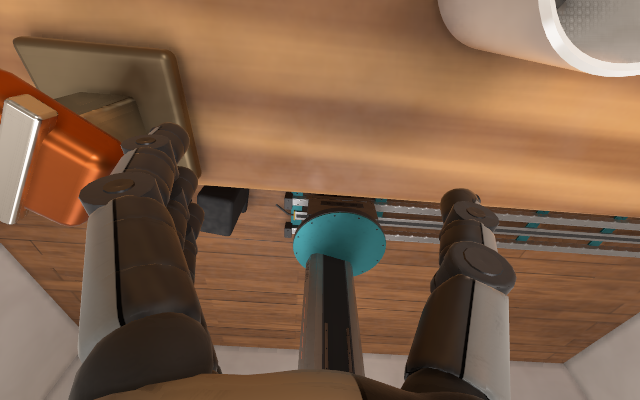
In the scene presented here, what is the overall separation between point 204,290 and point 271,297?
47.9 centimetres

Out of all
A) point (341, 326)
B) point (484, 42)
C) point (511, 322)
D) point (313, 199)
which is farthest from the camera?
point (511, 322)

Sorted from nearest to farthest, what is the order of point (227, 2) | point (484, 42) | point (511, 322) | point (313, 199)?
point (484, 42) → point (227, 2) → point (313, 199) → point (511, 322)

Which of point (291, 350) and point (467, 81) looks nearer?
point (467, 81)

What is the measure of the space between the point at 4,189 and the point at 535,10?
0.220 m

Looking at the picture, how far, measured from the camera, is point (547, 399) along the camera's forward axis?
2.110m

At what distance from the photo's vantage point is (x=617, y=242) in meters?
1.446

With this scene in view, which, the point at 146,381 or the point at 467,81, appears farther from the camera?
the point at 467,81

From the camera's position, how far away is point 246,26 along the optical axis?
0.479 ft

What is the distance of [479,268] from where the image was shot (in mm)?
83

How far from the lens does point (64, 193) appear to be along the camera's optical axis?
11.9 centimetres

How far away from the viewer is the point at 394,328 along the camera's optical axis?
2035 mm

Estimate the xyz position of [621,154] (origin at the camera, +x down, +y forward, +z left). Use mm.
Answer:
(-35, 189, -231)

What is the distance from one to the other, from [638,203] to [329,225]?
89.5 cm

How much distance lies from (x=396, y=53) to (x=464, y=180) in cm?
11.6

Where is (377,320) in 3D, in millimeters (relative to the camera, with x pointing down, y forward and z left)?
(961, 1969, -458)

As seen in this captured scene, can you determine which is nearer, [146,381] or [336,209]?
[146,381]

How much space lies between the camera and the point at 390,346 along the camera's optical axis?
221.4 centimetres

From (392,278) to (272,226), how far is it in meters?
0.886

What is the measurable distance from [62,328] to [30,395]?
42.3 cm

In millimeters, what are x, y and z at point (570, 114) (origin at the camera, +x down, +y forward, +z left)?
(-60, 172, -175)

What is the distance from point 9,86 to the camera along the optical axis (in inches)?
4.02

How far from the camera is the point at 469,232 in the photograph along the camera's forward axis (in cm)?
10.1
